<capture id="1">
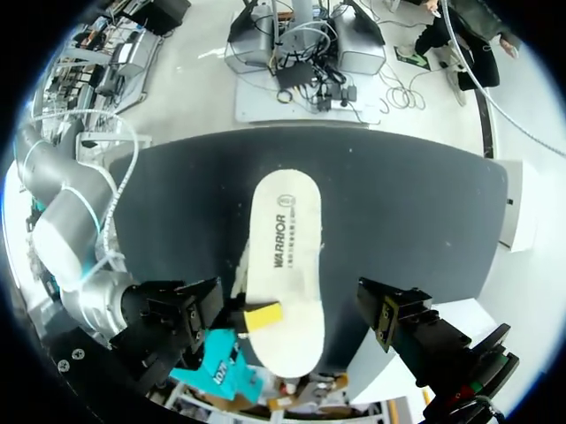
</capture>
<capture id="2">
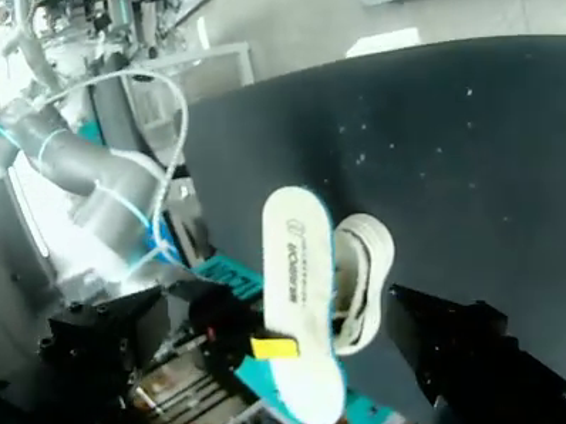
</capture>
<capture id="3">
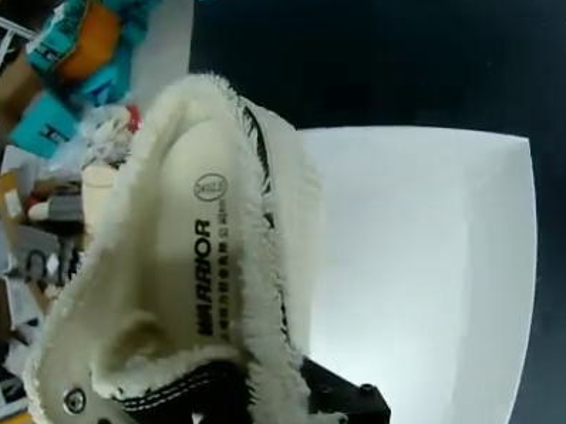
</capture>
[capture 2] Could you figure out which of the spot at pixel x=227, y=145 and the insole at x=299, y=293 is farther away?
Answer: In terms of distance to the camera, between the spot at pixel x=227, y=145 and the insole at x=299, y=293 the larger belongs to the spot at pixel x=227, y=145.
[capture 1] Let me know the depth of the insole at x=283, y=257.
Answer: From the lens, the insole at x=283, y=257 is about 17.4 cm away.
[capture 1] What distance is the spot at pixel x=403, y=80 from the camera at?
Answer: The camera sees the spot at pixel x=403, y=80 at a depth of 77.7 cm.
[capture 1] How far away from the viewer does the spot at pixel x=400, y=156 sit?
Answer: The spot at pixel x=400, y=156 is at a depth of 27.7 cm.
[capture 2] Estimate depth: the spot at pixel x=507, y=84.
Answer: The distance from the camera to the spot at pixel x=507, y=84 is 17.4 cm.
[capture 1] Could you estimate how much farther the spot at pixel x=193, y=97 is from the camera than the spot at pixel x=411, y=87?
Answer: The distance from the camera to the spot at pixel x=193, y=97 minus the distance to the spot at pixel x=411, y=87 comes out to 19.3 cm.
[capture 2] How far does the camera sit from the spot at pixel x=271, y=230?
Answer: The spot at pixel x=271, y=230 has a depth from the camera of 23.0 cm.
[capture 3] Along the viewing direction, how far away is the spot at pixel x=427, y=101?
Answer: The spot at pixel x=427, y=101 appears at a camera distance of 29.1 cm.
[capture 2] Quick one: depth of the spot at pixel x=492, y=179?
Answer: The camera is separated from the spot at pixel x=492, y=179 by 22.0 cm.
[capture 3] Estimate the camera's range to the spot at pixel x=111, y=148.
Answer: Looking through the camera, the spot at pixel x=111, y=148 is about 122.0 cm away.
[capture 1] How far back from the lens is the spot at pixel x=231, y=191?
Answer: The spot at pixel x=231, y=191 has a depth from the camera of 33.3 cm.
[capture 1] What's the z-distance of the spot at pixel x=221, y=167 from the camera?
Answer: Seen from the camera, the spot at pixel x=221, y=167 lies at a depth of 32.5 cm.
